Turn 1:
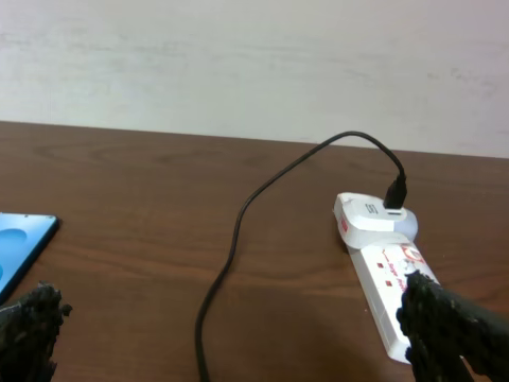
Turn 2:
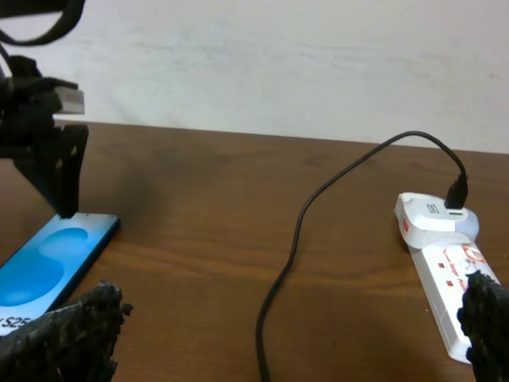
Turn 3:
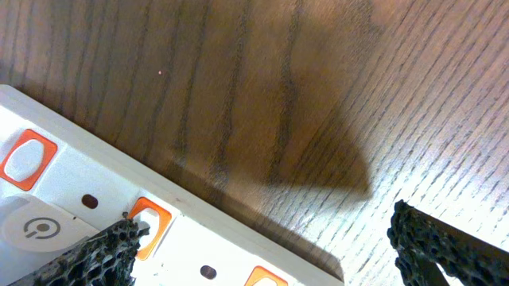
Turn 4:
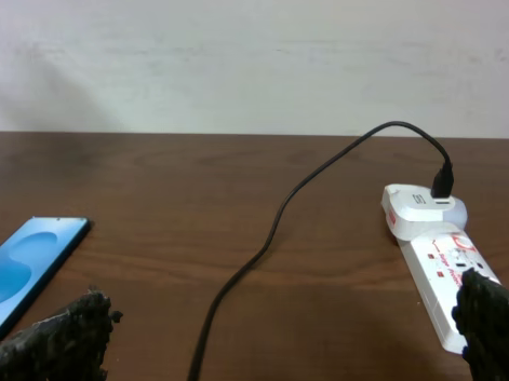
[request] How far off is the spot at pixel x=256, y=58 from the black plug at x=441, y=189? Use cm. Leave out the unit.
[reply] 35.3
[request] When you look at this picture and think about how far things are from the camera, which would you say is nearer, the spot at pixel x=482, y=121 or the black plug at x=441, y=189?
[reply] black plug at x=441, y=189
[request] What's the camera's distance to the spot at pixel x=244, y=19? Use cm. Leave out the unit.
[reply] 52.2
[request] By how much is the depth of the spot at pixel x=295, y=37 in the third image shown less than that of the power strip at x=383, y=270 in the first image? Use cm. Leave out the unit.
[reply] 22.1
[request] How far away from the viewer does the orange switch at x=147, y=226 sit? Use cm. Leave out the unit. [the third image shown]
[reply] 10.0
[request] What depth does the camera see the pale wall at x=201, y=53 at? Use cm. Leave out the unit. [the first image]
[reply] 53.9
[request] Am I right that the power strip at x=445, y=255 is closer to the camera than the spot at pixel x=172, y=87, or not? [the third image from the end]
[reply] yes
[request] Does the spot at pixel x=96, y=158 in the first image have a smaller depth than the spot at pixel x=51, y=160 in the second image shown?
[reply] no
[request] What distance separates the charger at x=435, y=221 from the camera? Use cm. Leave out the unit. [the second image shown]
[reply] 31.0
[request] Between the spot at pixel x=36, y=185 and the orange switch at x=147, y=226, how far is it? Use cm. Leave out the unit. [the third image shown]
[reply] 4.6
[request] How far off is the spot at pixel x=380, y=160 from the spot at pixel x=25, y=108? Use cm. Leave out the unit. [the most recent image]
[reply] 62.1
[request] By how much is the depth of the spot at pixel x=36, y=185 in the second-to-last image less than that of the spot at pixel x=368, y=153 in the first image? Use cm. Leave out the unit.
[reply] 50.4
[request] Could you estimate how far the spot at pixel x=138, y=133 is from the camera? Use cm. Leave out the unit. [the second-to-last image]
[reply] 11.7
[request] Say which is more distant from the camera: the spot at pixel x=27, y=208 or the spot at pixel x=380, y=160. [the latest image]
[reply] spot at pixel x=380, y=160
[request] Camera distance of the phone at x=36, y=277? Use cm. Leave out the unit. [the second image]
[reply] 31.9
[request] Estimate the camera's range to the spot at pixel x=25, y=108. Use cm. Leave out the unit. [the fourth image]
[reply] 63.9
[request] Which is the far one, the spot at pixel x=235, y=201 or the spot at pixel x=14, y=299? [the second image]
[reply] spot at pixel x=235, y=201
